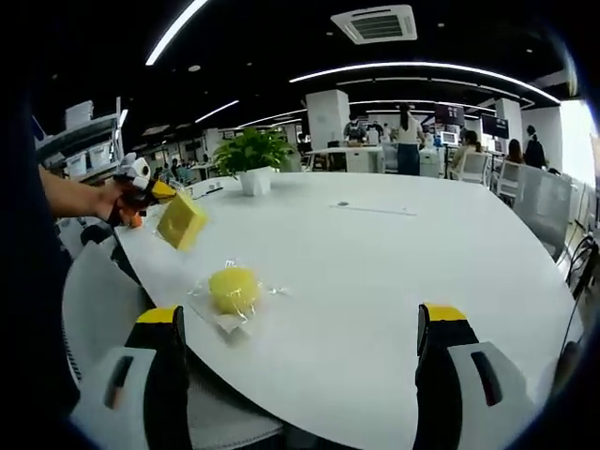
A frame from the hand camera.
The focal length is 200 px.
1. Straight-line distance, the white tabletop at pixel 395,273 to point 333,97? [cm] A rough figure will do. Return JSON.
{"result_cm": 561}
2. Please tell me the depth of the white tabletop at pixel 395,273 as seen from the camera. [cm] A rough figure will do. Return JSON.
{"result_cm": 31}
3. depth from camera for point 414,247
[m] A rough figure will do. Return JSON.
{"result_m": 0.37}
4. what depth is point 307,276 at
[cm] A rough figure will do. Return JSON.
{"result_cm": 34}
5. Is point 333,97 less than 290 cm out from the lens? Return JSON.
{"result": false}
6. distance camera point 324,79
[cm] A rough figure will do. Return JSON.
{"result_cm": 400}
